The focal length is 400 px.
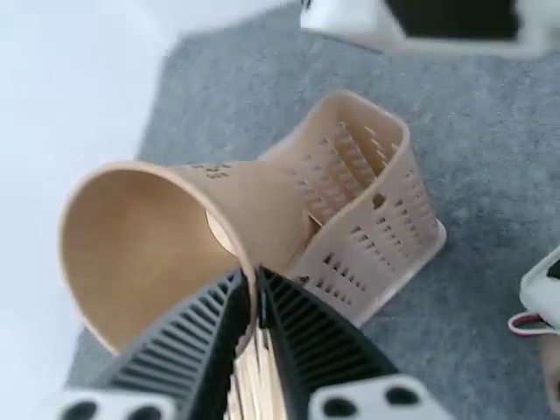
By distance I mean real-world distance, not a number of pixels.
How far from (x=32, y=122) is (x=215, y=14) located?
0.272 metres

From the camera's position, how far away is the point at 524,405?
0.275 meters

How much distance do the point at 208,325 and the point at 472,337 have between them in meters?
0.266

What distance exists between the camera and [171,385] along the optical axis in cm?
8.2

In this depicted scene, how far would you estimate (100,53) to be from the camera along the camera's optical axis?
538 millimetres

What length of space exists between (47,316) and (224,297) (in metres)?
0.452

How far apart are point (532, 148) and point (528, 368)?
16.8 centimetres

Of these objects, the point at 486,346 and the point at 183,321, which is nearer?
the point at 183,321

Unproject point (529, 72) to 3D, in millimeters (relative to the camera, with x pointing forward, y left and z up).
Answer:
(335, -217, 113)

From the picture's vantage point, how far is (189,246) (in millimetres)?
192

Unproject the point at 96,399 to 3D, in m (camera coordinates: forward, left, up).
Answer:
(0.074, 0.033, -0.036)

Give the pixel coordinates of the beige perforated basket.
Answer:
(377,210)

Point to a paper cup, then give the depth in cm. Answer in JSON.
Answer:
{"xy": [149, 237], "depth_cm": 18.0}

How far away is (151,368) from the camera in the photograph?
0.282 feet

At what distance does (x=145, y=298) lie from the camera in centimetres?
17.2

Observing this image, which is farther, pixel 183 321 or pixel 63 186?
pixel 63 186

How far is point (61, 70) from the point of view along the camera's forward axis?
522 millimetres

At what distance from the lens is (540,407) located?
272 mm

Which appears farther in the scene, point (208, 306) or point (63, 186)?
point (63, 186)
